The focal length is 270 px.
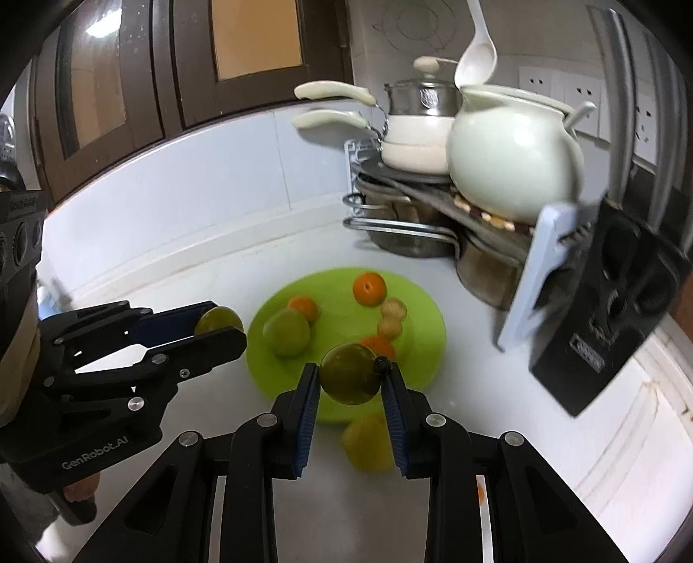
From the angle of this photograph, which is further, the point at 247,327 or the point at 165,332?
the point at 247,327

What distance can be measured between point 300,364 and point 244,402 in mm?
74

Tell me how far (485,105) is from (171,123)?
1.748 feet

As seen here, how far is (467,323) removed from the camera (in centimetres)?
30.5

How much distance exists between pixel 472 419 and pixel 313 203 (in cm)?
46.9

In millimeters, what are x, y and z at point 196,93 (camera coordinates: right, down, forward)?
(-297, -394, 334)

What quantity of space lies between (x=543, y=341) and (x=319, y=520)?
311mm

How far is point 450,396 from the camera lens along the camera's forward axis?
0.236 m

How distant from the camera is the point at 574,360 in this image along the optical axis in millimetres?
180

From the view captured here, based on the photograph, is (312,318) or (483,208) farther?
(312,318)

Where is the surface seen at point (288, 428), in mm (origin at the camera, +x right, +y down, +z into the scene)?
(-20, 42, 77)

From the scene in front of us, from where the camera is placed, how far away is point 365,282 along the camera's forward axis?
12.44 inches

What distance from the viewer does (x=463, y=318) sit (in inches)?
12.31

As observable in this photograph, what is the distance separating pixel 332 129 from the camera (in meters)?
0.432

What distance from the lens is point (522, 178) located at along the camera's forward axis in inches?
6.91

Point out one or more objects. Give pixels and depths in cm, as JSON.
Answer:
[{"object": "pale green pear", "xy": [287, 332], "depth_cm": 26.2}, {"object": "big yellow-green fruit", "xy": [367, 439], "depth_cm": 17.1}]

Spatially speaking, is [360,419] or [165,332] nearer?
[165,332]

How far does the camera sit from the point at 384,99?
41.4 centimetres
